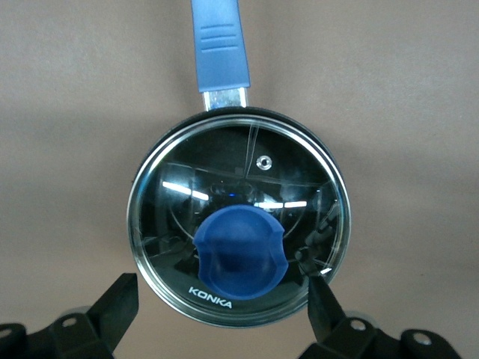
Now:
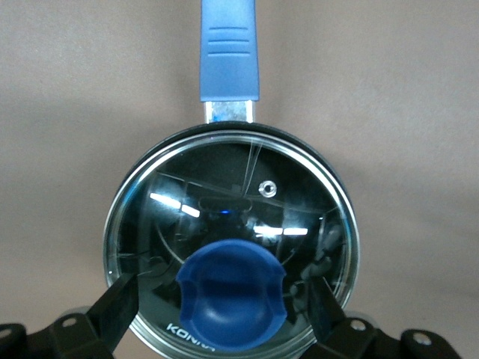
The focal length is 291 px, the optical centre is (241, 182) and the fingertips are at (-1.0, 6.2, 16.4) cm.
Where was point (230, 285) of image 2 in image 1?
[238, 245]
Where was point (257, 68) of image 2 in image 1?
[245, 58]
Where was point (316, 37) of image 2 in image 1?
[298, 24]
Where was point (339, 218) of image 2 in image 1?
[333, 189]
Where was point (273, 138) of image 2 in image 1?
[265, 118]
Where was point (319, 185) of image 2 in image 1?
[311, 158]
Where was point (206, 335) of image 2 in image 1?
[223, 288]
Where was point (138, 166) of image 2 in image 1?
[150, 155]
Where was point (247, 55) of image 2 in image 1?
[235, 48]
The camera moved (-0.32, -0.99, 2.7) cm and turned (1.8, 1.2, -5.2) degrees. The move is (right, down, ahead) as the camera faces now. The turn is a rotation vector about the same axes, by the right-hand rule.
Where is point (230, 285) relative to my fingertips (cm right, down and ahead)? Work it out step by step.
Same point in image 1: (238, 245)
Lens distortion: small
Without the rotation = (238, 245) rotated by (-1.8, -1.2, 5.2) degrees = (226, 254)
Shift in y = 254 - 285 = -31 px
Pixels from centre = 254 - 182 = 72 px
Depth = (focal length * move down - pixels from centre * move ahead) / shift = (291 * (-0.99) - 72 * 2.7) / (-31) = (-288.09 - 194.4) / (-31) = -482.49 / (-31) = 15.6 cm
Right of the camera = (x - centre x) * depth / focal length = (230 - 241) * 15.6 / 291 = -0.6 cm
Down from the camera = (y - centre y) * depth / focal length = (285 - 182) * 15.6 / 291 = 5.5 cm
From the fingertips = (right, down, depth) - fingertips = (-0.6, 5.5, 15.6) - (-1.0, 6.2, 16.4) = (0.4, -0.7, -0.8) cm
Between the fingers? yes
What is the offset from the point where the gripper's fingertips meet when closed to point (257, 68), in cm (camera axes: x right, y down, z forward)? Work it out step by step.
Same point in image 1: (245, 58)
Lens distortion: small
Without the rotation = (245, 58) rotated by (-1.8, -1.2, 5.2) degrees = (250, 69)
Shift in x = 250 - 257 = -7 px, too small to triangulate
Depth by eye ~ 17.0 cm
Right of the camera = (x - centre x) * depth / focal length = (257 - 241) * 17.0 / 291 = 0.9 cm
Down from the camera = (y - centre y) * depth / focal length = (68 - 182) * 17.0 / 291 = -6.7 cm
From the fingertips = (right, down, depth) - fingertips = (0.9, -6.7, 17.0) - (-1.0, 6.2, 16.4) = (1.9, -12.9, 0.6) cm
Between the fingers? no
